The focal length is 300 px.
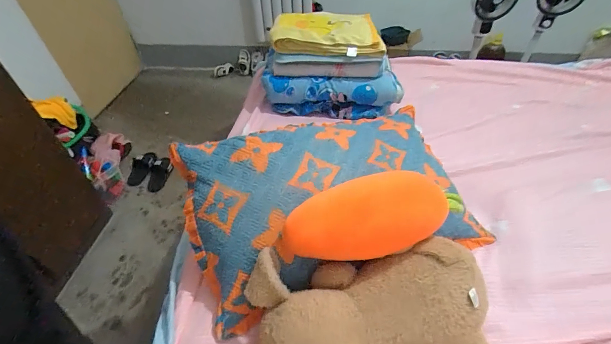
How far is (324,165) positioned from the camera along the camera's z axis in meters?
0.677

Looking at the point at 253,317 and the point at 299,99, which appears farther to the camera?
the point at 299,99

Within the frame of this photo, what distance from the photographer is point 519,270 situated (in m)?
0.736

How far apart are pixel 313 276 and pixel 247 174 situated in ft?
0.818

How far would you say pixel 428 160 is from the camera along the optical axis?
2.643ft

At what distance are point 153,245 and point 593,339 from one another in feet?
5.097

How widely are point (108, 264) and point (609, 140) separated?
206.6 cm

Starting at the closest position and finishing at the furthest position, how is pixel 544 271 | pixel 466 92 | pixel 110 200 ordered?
pixel 544 271 → pixel 466 92 → pixel 110 200

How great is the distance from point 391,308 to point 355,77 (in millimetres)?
817

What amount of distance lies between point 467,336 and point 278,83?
3.065ft

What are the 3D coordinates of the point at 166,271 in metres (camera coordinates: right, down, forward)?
(-0.630, 0.449, 1.366)

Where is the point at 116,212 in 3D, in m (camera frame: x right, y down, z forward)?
(-0.966, 0.208, 1.542)

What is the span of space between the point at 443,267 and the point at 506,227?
42.5cm

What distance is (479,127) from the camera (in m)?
1.134

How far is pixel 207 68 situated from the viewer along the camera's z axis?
270.7 centimetres

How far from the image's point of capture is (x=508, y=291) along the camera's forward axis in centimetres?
68.9

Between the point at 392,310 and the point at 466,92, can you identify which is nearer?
the point at 392,310

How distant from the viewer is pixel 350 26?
1.161m

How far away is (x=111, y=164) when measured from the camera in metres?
1.664

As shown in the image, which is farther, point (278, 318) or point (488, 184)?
point (488, 184)

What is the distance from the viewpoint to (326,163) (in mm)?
679

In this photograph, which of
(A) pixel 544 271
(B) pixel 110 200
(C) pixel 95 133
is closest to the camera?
(A) pixel 544 271

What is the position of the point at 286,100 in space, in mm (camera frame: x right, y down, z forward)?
(-72, -269, 1144)
